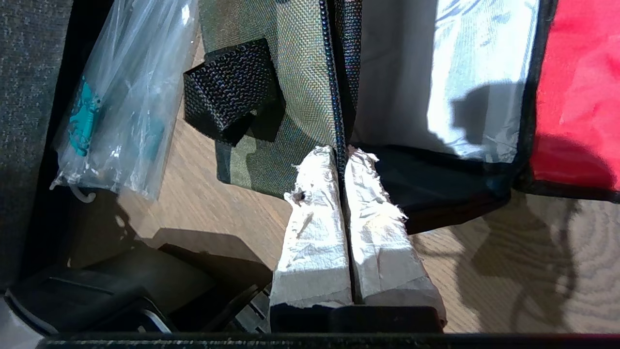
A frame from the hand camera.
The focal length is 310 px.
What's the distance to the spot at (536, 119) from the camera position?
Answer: approx. 26.9 cm
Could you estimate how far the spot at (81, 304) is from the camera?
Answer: approx. 29.2 cm
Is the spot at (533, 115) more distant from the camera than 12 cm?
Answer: yes
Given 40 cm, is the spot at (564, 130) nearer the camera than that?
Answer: yes
